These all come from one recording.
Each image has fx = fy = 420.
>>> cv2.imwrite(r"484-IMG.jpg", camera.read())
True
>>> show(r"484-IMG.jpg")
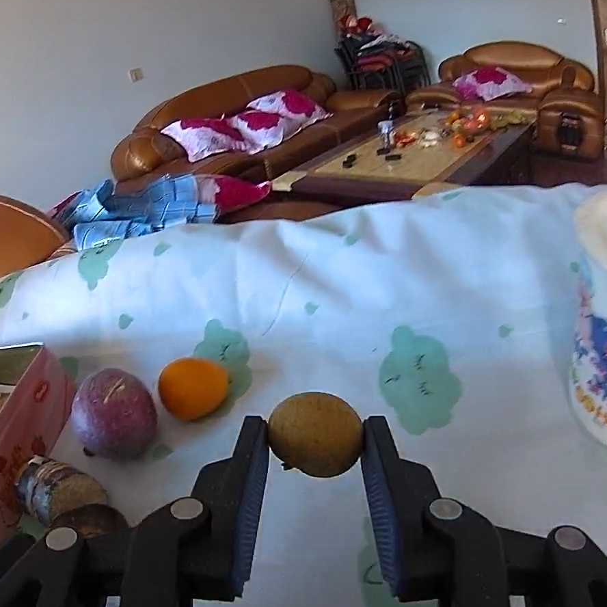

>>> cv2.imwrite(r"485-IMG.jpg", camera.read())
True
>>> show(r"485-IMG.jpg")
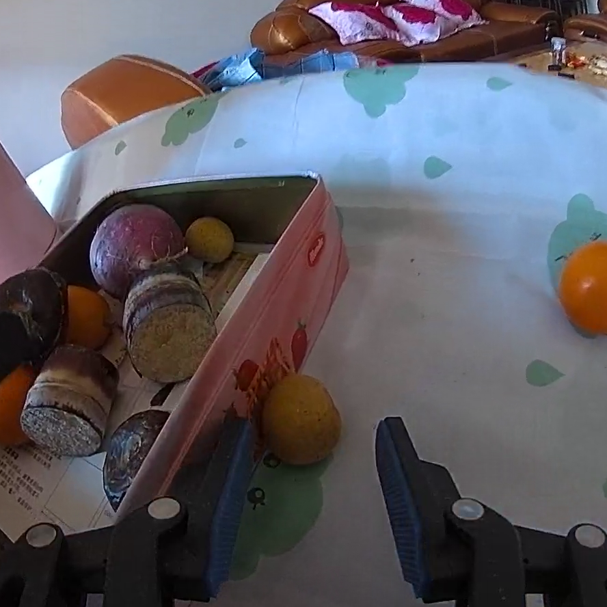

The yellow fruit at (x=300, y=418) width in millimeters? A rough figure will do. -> 26 mm
